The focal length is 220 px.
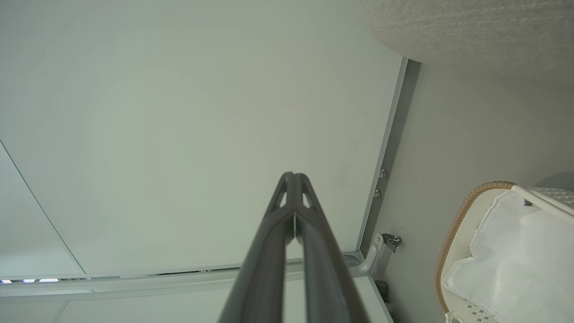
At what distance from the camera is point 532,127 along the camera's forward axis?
0.374 m

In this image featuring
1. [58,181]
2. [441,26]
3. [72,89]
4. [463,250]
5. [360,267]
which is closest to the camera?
[441,26]

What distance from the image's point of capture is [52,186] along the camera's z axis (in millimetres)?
633

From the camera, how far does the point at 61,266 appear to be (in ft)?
2.536

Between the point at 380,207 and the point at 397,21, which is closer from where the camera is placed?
the point at 397,21

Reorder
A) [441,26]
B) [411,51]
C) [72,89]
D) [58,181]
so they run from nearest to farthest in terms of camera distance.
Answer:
[441,26]
[411,51]
[72,89]
[58,181]

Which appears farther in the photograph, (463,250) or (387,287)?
(387,287)

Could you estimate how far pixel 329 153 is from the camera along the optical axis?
0.729 metres

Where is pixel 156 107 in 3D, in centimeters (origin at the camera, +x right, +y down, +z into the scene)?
(-34.7, -14.3, 58.1)

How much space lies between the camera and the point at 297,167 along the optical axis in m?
0.732

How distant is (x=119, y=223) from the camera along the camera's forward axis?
0.730 metres

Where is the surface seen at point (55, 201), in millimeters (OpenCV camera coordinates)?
(-723, 126, 657)

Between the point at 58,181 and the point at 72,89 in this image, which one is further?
the point at 58,181

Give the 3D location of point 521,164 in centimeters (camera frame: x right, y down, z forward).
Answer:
(44.2, 0.6, 39.6)

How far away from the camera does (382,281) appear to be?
89.1 centimetres

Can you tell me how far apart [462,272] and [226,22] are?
737mm

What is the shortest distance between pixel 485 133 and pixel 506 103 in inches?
2.81

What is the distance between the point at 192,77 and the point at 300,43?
291 millimetres

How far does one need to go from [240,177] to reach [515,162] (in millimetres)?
673

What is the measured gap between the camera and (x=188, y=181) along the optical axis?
2.284 feet

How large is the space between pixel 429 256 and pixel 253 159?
0.607m

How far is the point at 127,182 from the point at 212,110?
353 millimetres

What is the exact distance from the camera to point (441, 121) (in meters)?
0.583
